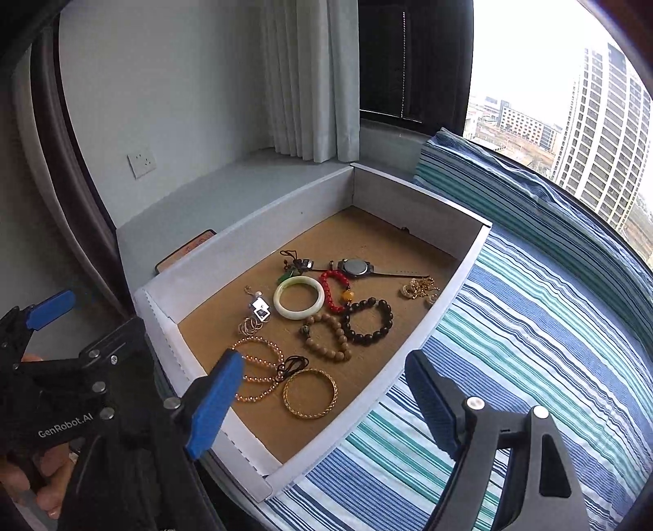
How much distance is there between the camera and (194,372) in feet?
0.789

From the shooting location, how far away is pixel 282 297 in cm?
38.6

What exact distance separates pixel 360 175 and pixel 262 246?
0.249 meters

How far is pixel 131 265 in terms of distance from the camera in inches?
18.57

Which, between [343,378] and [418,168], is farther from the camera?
[418,168]

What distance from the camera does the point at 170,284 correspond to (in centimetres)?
31.4

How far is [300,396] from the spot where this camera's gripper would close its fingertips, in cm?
18.8

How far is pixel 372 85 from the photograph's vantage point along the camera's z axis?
2.178ft

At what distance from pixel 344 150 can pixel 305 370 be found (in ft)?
2.189

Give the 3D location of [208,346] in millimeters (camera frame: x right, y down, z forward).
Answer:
(-169, 95, 332)

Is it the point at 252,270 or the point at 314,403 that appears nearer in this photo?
the point at 314,403

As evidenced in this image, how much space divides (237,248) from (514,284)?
0.512m

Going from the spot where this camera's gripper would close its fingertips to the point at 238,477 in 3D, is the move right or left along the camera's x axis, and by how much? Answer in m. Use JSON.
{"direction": "left", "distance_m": 0.068}

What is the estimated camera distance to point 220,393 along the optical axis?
0.293ft

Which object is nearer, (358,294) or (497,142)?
(358,294)

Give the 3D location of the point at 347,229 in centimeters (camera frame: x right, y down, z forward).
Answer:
(4.9, -10.5, 49.2)

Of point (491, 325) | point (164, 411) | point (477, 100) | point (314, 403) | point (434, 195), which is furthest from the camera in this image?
point (477, 100)

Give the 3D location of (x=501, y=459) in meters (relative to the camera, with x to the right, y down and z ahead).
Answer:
(0.229, 0.228, 0.197)

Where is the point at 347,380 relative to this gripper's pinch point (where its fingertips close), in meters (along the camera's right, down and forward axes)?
(0.029, 0.086, 0.166)

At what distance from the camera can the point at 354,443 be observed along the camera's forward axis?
24.5cm

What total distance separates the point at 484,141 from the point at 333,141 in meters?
0.479

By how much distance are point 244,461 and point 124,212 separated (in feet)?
2.691

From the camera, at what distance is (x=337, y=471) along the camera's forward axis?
0.727ft

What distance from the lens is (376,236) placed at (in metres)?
0.475

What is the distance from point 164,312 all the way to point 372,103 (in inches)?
35.22

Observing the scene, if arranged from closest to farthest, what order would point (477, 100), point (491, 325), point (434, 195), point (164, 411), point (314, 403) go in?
point (164, 411), point (314, 403), point (491, 325), point (434, 195), point (477, 100)

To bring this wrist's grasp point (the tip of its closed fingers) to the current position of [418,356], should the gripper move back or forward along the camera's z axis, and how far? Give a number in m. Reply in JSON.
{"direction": "back", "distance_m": 0.026}
